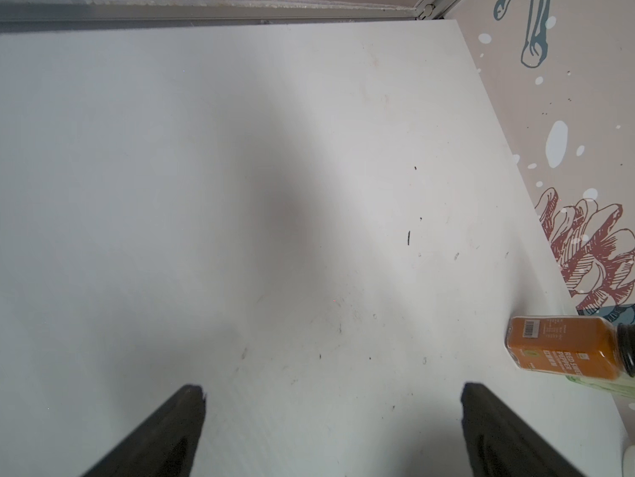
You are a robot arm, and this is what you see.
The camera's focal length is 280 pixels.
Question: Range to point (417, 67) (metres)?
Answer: 0.321 m

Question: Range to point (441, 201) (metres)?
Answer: 0.294 m

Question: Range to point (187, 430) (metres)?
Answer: 0.088 m

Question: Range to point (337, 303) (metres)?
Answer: 0.198 m

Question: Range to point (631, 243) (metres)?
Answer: 0.414 m

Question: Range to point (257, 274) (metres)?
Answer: 0.171 m

